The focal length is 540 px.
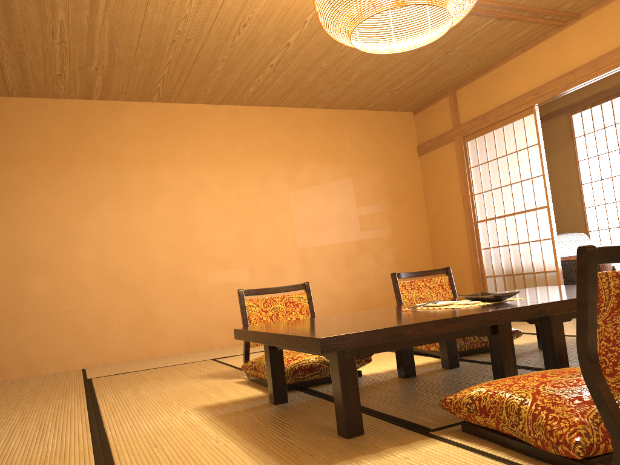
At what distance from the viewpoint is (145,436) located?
2130mm

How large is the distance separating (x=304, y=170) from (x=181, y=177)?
135 cm

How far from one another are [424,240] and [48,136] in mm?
4191

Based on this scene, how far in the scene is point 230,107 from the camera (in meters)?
5.67

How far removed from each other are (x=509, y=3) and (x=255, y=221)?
3.05m

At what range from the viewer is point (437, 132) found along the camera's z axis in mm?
6231

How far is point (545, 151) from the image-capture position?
6.91 m

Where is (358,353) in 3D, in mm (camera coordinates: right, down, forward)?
(171, 385, 1878)

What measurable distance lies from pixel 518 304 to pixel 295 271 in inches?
147

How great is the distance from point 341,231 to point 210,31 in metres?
2.71

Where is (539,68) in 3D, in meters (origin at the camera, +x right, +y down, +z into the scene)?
(2.08, -1.58, 4.85)

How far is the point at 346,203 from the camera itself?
609cm

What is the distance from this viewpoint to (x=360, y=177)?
6.21 metres

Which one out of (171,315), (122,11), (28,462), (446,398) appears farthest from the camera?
(171,315)

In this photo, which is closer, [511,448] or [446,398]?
[511,448]

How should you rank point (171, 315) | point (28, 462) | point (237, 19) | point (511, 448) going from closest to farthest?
point (511, 448), point (28, 462), point (237, 19), point (171, 315)

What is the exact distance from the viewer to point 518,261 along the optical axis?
28.5 feet

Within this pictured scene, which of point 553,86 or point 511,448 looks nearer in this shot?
point 511,448

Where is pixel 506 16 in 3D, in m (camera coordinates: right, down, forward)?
(1.57, -1.81, 4.29)

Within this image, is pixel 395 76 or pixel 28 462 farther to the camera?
pixel 395 76

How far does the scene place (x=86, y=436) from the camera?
225cm

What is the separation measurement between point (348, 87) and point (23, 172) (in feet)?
10.5

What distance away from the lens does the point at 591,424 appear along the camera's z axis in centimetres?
131
